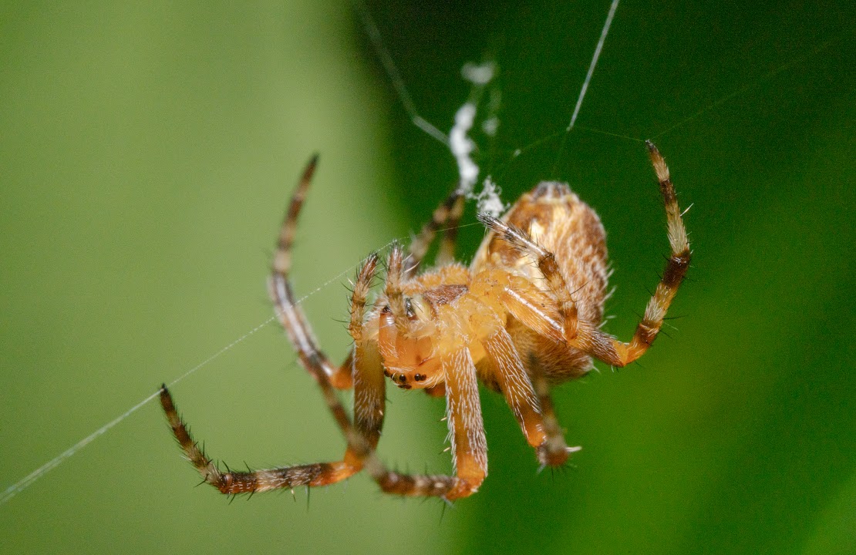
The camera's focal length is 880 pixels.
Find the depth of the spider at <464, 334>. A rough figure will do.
3cm
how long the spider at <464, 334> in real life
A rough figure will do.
2cm
